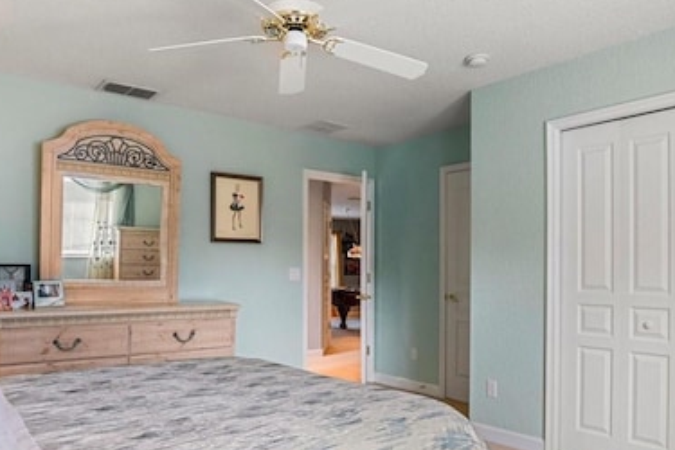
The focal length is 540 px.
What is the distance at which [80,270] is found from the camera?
375 cm

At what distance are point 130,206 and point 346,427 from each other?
9.49ft

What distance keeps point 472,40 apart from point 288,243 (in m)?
2.55

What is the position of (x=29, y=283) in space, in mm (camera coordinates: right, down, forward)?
(-1956, 379, 3483)

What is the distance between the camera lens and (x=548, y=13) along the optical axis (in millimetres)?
2673

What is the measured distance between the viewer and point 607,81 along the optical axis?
312 cm

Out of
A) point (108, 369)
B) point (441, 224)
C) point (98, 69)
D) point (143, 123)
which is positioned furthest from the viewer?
point (441, 224)

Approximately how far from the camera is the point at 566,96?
3.30m

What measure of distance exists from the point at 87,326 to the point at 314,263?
3.30 m

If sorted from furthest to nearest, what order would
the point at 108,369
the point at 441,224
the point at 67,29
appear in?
the point at 441,224 → the point at 67,29 → the point at 108,369

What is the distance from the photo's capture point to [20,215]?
11.9 ft

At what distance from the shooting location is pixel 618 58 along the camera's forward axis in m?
3.08

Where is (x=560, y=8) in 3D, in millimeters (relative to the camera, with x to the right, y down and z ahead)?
(1059, -1021, 2620)

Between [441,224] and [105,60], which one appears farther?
[441,224]

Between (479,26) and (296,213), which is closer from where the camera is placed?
(479,26)

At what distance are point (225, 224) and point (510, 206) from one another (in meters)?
2.27

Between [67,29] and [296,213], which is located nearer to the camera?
[67,29]

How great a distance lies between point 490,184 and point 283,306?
216 centimetres

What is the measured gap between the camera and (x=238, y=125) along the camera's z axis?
4.67 metres

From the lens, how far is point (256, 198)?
470 cm

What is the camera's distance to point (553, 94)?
336cm

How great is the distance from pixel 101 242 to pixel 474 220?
8.55 ft

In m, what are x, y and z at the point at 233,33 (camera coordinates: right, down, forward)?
(-0.54, -1.00, 2.93)
